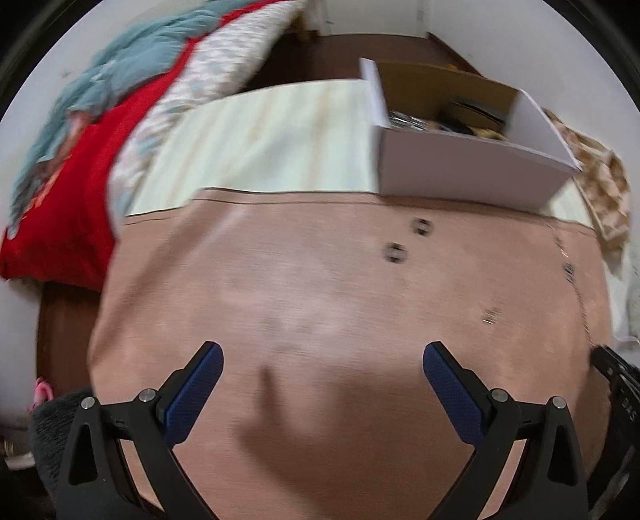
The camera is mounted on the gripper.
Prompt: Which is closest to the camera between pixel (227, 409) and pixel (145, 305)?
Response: pixel (227, 409)

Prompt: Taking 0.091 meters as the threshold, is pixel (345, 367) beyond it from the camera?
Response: yes

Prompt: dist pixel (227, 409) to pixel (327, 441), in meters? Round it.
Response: 0.07 meters

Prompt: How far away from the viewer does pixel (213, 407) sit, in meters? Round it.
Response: 0.15 meters

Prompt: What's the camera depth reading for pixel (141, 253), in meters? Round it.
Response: 0.20 meters

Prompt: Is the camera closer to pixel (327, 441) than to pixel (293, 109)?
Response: yes

